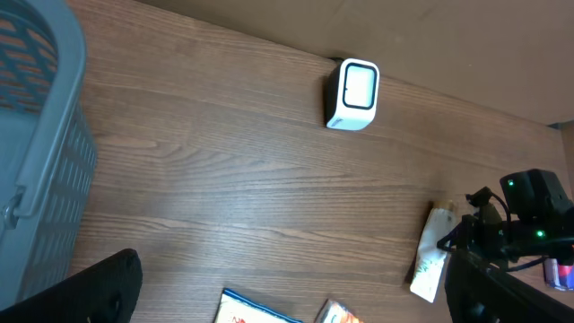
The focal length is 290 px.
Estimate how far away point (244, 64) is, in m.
0.567
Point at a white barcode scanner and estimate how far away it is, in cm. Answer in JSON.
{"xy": [352, 90], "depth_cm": 55.5}
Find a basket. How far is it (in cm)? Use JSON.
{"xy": [47, 139], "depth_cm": 20.1}
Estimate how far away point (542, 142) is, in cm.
88.7
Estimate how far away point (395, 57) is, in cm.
63.6
